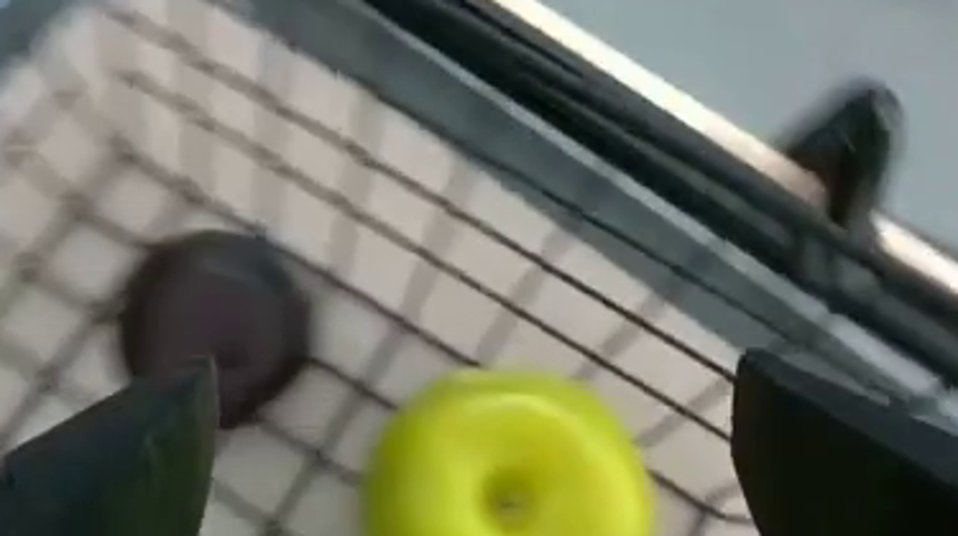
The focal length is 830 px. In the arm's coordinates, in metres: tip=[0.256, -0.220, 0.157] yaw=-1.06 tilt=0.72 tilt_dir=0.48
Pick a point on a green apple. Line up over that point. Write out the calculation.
Green apple: at (509, 506)
Going straight down, the gripper lands at: (447, 480)
Error right in the image ≈ 0.015 m
Error up in the image ≈ -0.006 m
Image right, in the arm's axes = (cos(yaw), sin(yaw)) = (cos(-1.06), sin(-1.06)) = (0.489, -0.872)
Image up, in the arm's axes = (-sin(yaw), cos(yaw)) = (0.872, 0.489)
Move = error right * image right + error up * image up = 0.015 * (0.489, -0.872) + (-0.006) * (0.872, 0.489) = (0.002, -0.016) m
Target = tip + move = (0.256, -0.220) + (0.002, -0.016) = (0.258, -0.236) m
Length of the move = sqrt(0.002^2 + (-0.016)^2) = 0.016 m
Lined up already (within 0.02 m)? 0.016 < 0.02, so yes
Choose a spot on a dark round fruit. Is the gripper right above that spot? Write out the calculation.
Dark round fruit: at (215, 322)
Going straight down, the gripper lands at: (447, 480)
Error right in the image ≈ -0.062 m
Error up in the image ≈ 0.041 m
Image right, in the arm's axes = (cos(yaw), sin(yaw)) = (cos(-1.06), sin(-1.06)) = (0.489, -0.872)
Image up, in the arm's axes = (-sin(yaw), cos(yaw)) = (0.872, 0.489)
Move = error right * image right + error up * image up = -0.062 * (0.489, -0.872) + 0.041 * (0.872, 0.489) = (0.005, 0.074) m
Target = tip + move = (0.256, -0.220) + (0.005, 0.074) = (0.261, -0.146) m
Length of the move = sqrt(0.005^2 + 0.074^2) = 0.074 m
Lined up (within 0.02 m)? 0.074 >= 0.02, so no
